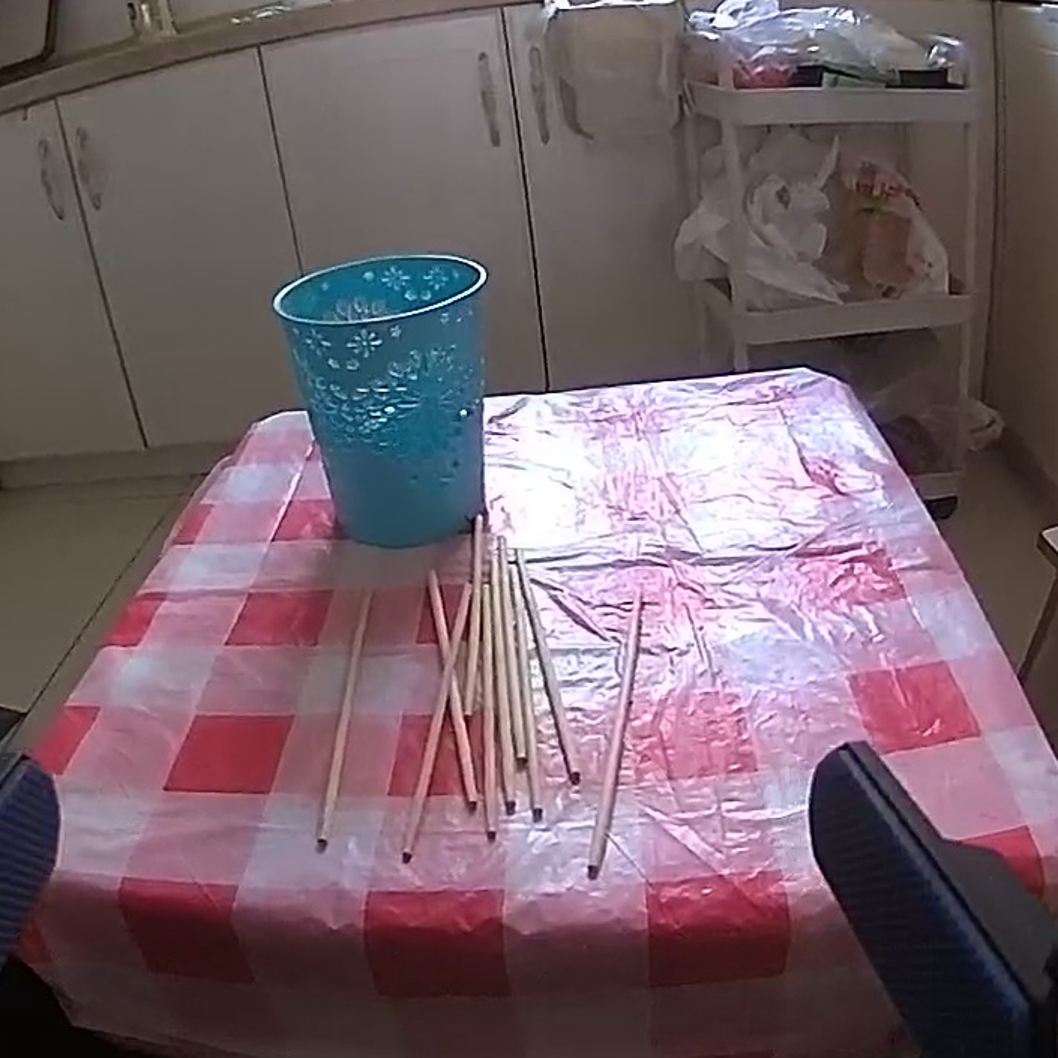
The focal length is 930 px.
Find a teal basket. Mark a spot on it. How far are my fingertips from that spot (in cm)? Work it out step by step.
Where the fingertips would meet: at (441, 759), depth ~ 12.9 cm
Teal basket: at (381, 335), depth ~ 50.2 cm
Ahead = object depth - fingertip depth = 50.2 - 12.9 = 37.3 cm
Right of the fingertips ~ -3.0 cm
Down from the fingertips ~ -12.9 cm
Distance = sqrt(ahead**2 + right**2 + down**2) = sqrt(37.3**2 + (-3.0)**2 + (-12.9)**2) = 39.6 cm
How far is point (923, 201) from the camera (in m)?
1.135
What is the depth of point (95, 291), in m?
1.494
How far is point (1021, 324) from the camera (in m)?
1.149
